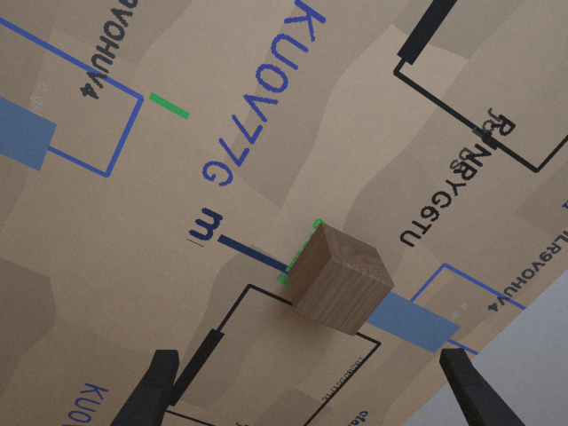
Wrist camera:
Quick check: how far is the cube @ <338, 280> from the spot at <342, 139>? (in centimetres) Just the number.
7.2
From the camera, how far is the spot at <380, 37>? (in centimetres) Just the number.
18.7
Which has the larger distance to the camera, the cube @ <338, 280> or the spot at <28, 360>?
spot at <28, 360>
Given the spot at <68, 387> and the spot at <406, 126>, return the one farther from the camera.
spot at <68, 387>
Let me know the depth of the spot at <342, 139>. (in centimetres) Just the number.
20.8
Less than 50 cm from the camera: is that where the spot at <325, 107> is? Return a boolean.
true
Estimate the camera's range to the spot at <440, 14>. (in centimetres) Just the number.
18.4
